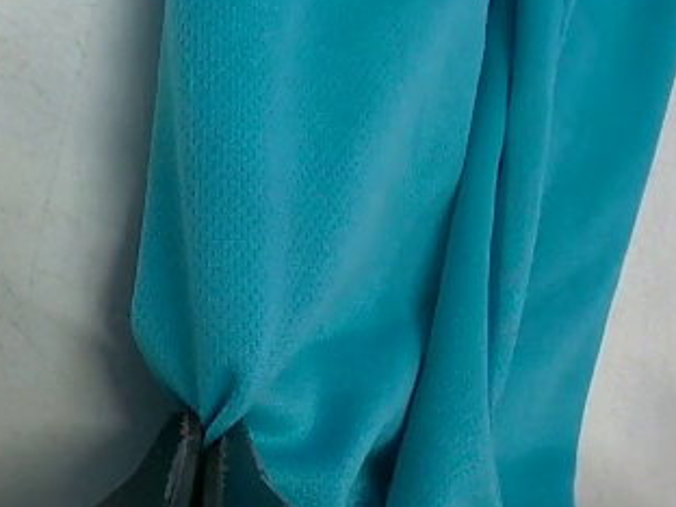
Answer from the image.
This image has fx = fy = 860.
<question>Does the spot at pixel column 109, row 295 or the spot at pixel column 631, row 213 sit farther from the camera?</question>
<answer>spot at pixel column 631, row 213</answer>
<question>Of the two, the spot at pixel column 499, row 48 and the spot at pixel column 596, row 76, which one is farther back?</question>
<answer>spot at pixel column 596, row 76</answer>
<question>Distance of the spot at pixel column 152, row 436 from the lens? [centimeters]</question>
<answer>16.1</answer>
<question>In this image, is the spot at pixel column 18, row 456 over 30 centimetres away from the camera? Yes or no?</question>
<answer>no</answer>
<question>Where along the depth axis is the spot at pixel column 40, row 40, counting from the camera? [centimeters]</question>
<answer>14.6</answer>
